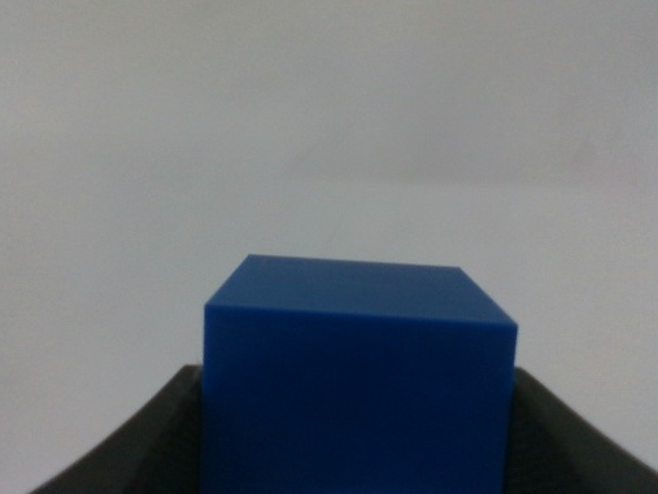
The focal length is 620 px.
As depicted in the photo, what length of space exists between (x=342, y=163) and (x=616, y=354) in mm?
131

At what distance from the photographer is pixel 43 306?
0.25m

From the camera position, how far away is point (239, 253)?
0.826ft

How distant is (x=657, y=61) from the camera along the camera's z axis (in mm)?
245

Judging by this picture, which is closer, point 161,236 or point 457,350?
point 457,350

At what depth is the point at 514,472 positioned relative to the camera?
0.332ft

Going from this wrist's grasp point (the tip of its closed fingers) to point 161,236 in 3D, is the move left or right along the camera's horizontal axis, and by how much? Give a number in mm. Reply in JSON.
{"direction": "left", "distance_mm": 72}

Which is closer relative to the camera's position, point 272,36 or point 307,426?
point 307,426

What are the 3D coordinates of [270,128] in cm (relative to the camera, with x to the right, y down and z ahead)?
(-2.4, -4.8, 25.0)

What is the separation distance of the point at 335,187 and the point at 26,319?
13.3 cm

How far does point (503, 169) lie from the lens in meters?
0.25

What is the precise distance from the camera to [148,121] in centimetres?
25.1

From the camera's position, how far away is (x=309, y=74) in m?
0.25

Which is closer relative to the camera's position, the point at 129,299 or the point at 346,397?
the point at 346,397

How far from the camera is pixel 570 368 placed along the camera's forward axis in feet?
0.81

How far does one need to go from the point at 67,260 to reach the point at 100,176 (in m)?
0.04

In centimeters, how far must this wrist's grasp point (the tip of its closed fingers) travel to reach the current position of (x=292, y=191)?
14.3

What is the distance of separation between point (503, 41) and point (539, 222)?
7.2cm

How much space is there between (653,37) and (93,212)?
0.761ft

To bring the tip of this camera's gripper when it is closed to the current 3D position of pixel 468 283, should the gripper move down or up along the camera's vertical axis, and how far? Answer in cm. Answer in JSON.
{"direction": "up", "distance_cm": 2.2}

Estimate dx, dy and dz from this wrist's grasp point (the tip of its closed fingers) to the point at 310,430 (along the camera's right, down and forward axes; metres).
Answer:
(-0.007, 0.001, -0.008)

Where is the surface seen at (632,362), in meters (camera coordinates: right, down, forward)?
(0.119, 0.045, 0.247)

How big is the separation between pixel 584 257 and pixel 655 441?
0.08 m

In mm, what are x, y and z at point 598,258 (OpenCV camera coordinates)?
(105, 5, 247)

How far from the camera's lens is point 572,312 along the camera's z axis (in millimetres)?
248
